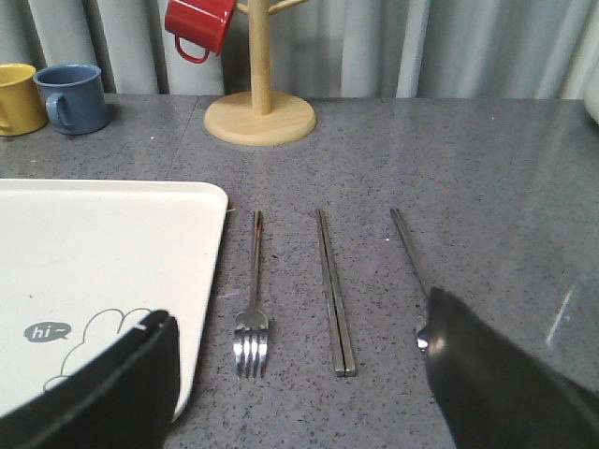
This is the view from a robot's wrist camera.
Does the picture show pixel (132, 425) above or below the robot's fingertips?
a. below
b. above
a
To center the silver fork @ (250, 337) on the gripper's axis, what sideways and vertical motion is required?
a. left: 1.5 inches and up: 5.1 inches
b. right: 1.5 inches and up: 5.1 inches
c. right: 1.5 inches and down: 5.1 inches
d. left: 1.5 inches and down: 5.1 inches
d
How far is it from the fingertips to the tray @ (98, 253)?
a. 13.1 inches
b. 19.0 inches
a
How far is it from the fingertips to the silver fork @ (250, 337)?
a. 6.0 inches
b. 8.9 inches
b
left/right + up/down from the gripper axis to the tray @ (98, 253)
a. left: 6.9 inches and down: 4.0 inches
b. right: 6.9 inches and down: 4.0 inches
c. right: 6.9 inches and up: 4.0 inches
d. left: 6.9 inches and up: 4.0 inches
a
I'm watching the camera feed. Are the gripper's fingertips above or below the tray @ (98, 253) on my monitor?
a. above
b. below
b
